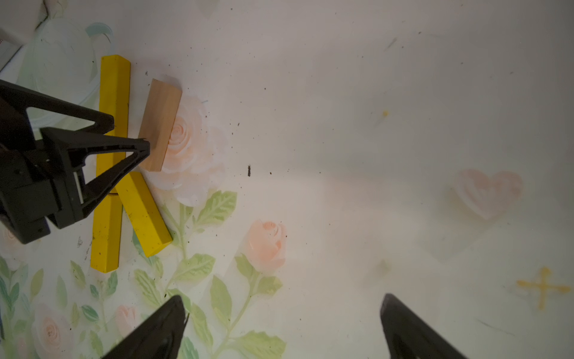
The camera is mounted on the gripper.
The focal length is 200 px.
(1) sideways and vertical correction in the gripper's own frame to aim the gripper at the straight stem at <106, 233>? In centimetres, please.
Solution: Go 21.8 cm left and 7.0 cm down.
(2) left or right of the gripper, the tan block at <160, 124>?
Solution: That's left.
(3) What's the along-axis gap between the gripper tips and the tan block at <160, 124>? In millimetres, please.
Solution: Approximately 170 mm.
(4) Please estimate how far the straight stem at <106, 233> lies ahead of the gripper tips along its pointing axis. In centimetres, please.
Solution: Approx. 13.4 cm.
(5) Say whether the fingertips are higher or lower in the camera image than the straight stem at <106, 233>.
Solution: In the camera image, the fingertips appear lower than the straight stem at <106, 233>.
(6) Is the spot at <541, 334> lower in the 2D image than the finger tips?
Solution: Yes.
